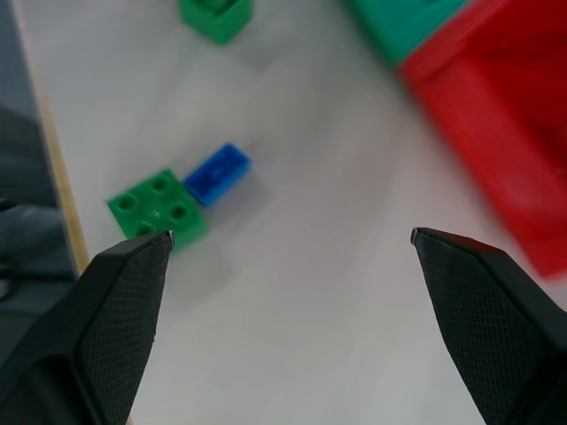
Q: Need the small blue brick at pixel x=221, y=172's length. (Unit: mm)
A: 35 mm
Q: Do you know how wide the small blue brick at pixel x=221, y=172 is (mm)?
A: 19 mm
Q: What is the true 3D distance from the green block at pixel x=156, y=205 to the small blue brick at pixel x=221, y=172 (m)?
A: 0.038 m
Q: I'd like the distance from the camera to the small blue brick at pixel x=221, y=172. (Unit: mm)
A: 186 mm
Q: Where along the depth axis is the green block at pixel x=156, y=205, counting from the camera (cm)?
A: 17.0 cm
